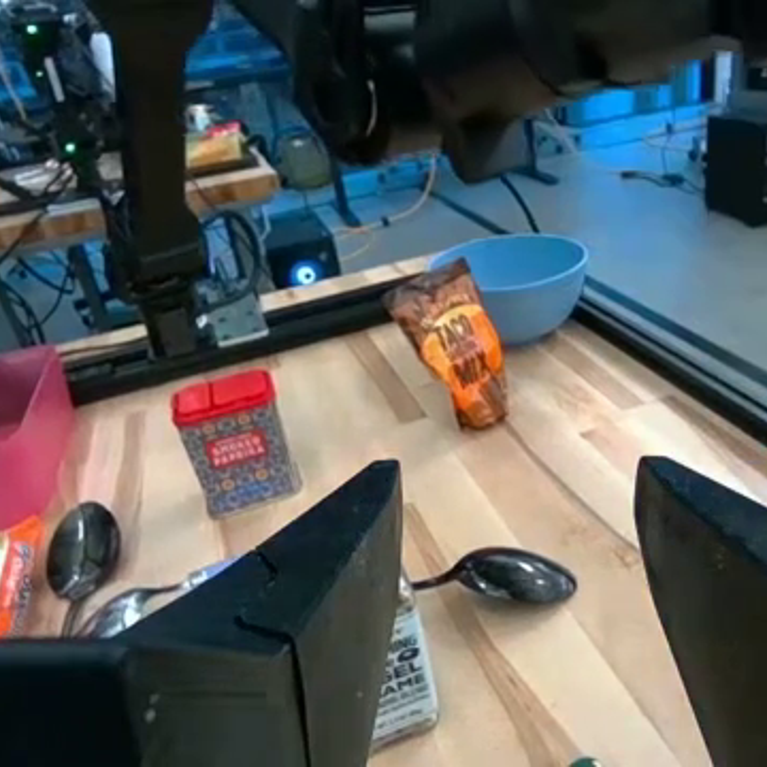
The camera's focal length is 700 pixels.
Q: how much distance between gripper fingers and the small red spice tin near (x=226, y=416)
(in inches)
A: Distance is 14.7 in.
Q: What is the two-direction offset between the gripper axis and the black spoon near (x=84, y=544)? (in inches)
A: Move 9.8 in left and 7.5 in down to align with the black spoon near (x=84, y=544).
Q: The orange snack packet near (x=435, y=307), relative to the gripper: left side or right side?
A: The answer is left.
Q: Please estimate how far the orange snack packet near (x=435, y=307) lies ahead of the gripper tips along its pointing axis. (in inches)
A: Roughly 15.7 in ahead of the tips.
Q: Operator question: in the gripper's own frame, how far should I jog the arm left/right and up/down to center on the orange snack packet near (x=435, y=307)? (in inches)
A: To line the gripper up with the orange snack packet near (x=435, y=307) in its own frame, it should move 1.4 in left and 3.0 in down.
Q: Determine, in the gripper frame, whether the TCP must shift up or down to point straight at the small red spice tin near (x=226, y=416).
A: To aim directly at the small red spice tin near (x=226, y=416), the end effector must shift, in its own frame, down.
